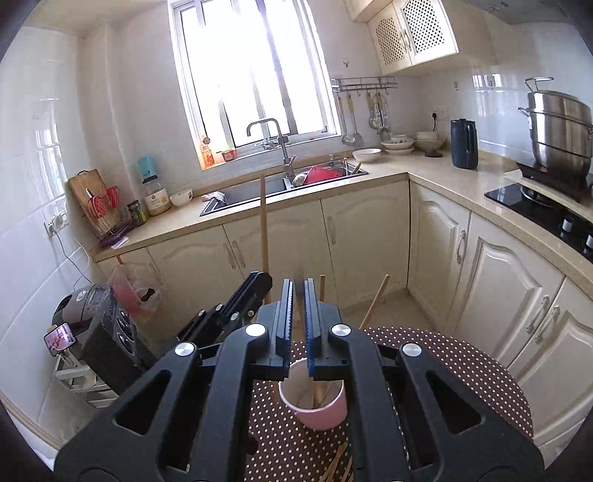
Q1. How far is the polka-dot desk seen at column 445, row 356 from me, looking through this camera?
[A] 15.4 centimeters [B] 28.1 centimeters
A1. [B]

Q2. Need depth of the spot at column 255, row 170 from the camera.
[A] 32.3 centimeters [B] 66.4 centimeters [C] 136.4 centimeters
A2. [C]

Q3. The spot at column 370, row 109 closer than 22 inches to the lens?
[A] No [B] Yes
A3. [A]

